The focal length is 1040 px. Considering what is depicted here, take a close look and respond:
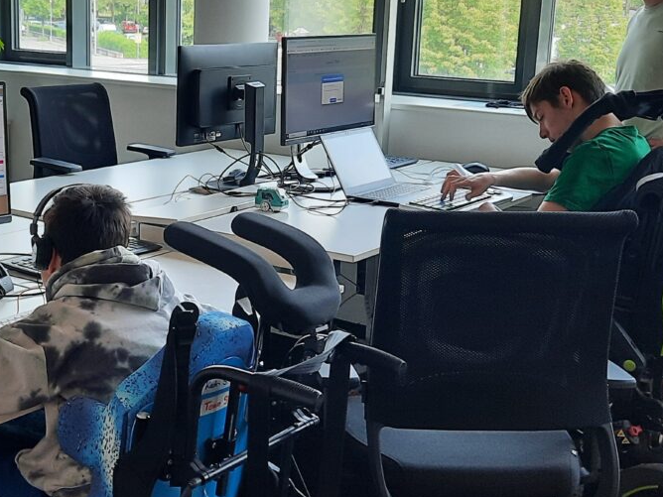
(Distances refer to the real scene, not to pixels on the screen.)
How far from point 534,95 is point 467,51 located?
156cm

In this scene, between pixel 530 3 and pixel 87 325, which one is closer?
pixel 87 325

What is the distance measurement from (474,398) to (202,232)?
74 centimetres

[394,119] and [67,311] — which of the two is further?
[394,119]

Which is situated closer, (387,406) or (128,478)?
(128,478)

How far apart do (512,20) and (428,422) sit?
2.72m

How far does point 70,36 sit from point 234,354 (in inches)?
175

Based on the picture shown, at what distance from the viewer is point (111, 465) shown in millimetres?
1535

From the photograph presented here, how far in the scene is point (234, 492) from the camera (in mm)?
1710

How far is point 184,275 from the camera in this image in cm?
259

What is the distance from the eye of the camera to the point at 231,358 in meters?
1.58

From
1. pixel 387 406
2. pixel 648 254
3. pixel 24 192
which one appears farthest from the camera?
pixel 24 192

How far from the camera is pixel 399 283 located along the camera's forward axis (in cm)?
190

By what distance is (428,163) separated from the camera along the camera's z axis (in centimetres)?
420

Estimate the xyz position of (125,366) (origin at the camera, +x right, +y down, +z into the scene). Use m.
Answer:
(-0.32, 0.18, 1.60)

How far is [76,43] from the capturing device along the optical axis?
559 centimetres

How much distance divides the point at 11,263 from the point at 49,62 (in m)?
3.48

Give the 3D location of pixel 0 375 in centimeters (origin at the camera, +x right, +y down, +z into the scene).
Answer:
(-53, 20, 161)

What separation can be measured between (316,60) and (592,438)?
6.10 ft

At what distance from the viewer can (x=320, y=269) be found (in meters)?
1.50

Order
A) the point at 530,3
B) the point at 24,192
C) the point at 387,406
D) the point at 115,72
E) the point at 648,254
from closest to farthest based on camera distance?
1. the point at 387,406
2. the point at 648,254
3. the point at 24,192
4. the point at 530,3
5. the point at 115,72

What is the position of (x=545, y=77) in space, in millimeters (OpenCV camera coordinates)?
(571, -463, 2898)

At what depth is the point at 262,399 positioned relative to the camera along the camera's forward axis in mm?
1405
